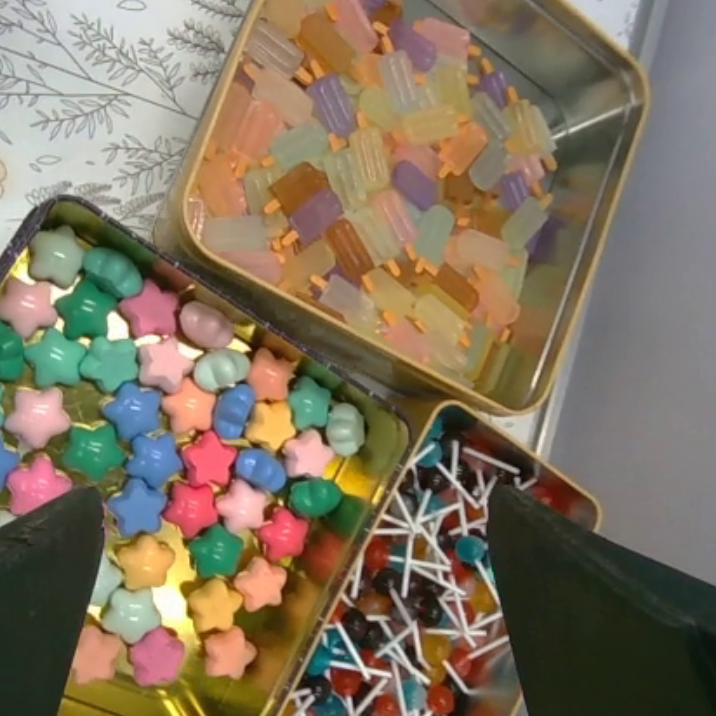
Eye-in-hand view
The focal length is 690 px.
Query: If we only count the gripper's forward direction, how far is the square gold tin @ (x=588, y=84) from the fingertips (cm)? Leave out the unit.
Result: 26.9
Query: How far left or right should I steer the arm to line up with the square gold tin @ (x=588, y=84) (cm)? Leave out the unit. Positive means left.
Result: -14.6
